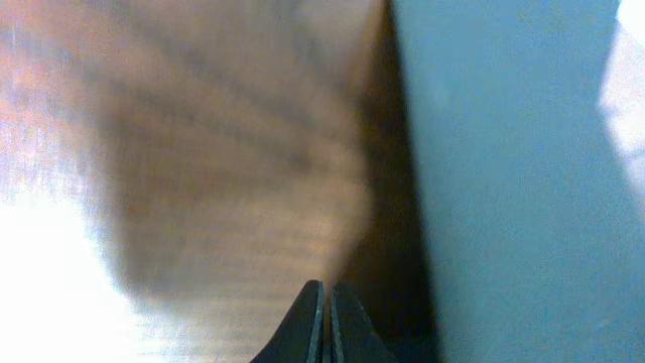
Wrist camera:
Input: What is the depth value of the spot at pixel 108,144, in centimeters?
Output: The spot at pixel 108,144 sits about 10.1 centimeters away.
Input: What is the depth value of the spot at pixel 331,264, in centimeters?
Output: The spot at pixel 331,264 sits about 14.7 centimeters away.
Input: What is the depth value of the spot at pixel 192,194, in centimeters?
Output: The spot at pixel 192,194 sits about 11.5 centimeters away.
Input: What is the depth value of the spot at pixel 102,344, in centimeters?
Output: The spot at pixel 102,344 sits about 10.7 centimeters away.
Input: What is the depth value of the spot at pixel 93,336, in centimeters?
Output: The spot at pixel 93,336 sits about 10.5 centimeters away.
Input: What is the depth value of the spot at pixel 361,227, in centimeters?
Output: The spot at pixel 361,227 sits about 15.2 centimeters away.
